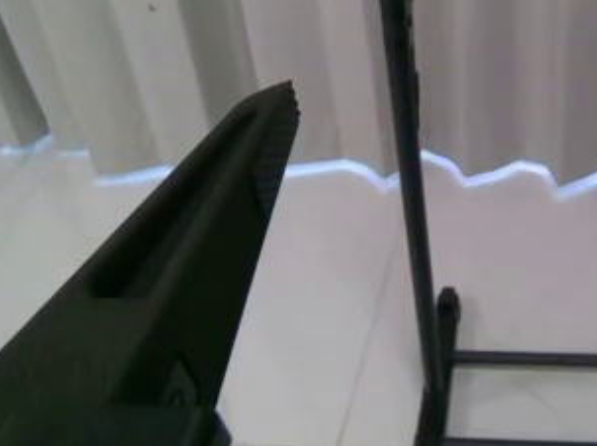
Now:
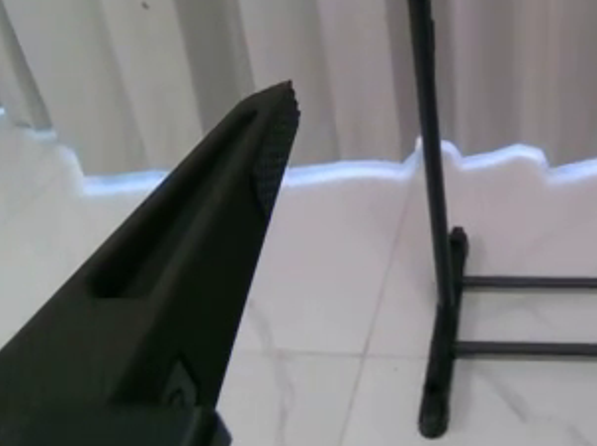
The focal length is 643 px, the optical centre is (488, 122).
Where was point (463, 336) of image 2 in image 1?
[453, 430]
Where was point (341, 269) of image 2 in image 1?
[315, 336]
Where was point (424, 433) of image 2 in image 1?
out of view
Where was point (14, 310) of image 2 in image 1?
out of view
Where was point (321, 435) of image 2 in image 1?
out of view
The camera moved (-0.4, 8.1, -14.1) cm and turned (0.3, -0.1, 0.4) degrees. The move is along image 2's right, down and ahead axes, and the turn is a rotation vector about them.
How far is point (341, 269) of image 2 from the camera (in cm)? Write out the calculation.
In image 1: (315, 336)
Lens distortion: small
With the camera's turn undone = (315, 336) rotated by (-0.3, 0.1, -0.4) degrees = (317, 341)
Parallax in y = 341 - 269 = 72 px
Pixels from centre = 341 - 122 = 219 px
Depth = (focal length * move down - pixels from centre * move ahead) / parallax = (643 * 8.1 - 219 * (-14.1)) / 72 = (5208.3 - (-3087.9)) / 72 = 8296.2 / 72 = 115.2 cm
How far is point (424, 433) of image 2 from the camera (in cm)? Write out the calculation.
In image 1: out of view, so can't triangulate
Depth by eye ~ 86.0 cm
